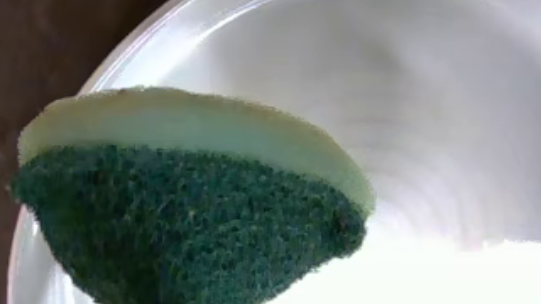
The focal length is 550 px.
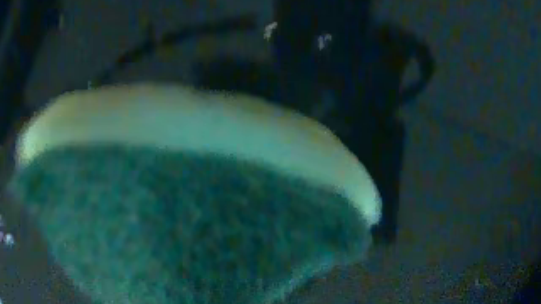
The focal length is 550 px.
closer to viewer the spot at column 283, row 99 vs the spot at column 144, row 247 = The spot at column 144, row 247.
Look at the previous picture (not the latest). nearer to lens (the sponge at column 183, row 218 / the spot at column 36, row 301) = The sponge at column 183, row 218.
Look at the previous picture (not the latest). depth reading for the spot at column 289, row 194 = 7.8 centimeters.
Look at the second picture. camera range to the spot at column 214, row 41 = 15.0 centimeters.
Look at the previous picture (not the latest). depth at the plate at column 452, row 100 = 16.4 centimeters.
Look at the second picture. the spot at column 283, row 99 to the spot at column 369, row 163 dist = 2.9 centimeters.
